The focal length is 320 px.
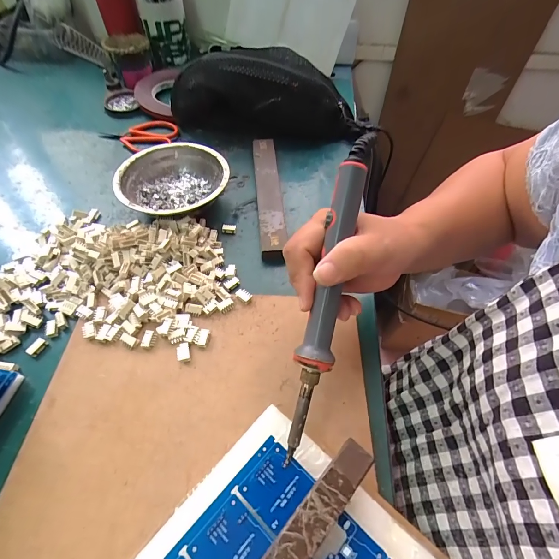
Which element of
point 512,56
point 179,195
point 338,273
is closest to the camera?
point 338,273

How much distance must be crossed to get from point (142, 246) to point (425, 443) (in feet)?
1.023

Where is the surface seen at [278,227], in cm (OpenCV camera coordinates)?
(-0.1, -5.9, 36.3)

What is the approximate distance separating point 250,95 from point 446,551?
513 millimetres

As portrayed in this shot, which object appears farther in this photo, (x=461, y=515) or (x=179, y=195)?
(x=179, y=195)

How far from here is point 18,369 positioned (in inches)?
10.83

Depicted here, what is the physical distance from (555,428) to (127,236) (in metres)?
0.359

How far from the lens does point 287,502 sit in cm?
20.5

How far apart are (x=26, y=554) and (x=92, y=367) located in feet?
0.401

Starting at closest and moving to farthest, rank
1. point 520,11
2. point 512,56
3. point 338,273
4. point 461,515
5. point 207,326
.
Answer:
point 338,273 → point 461,515 → point 207,326 → point 520,11 → point 512,56

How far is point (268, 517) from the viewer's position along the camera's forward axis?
7.91 inches

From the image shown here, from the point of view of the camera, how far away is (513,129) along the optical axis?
0.678 meters

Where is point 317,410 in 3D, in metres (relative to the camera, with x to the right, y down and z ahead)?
(0.031, 0.106, 0.259)

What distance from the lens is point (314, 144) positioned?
1.556ft

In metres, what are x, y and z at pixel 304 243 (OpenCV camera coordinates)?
(0.017, -0.024, 0.212)

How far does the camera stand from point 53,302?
310mm

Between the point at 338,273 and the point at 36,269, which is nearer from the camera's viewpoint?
the point at 338,273

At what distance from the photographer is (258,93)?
0.434m

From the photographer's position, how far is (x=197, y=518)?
202 mm

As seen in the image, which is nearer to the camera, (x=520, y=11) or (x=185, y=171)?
(x=185, y=171)

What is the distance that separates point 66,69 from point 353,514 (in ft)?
2.516

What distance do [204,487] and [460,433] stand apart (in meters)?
0.184

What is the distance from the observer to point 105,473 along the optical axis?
23.1 centimetres
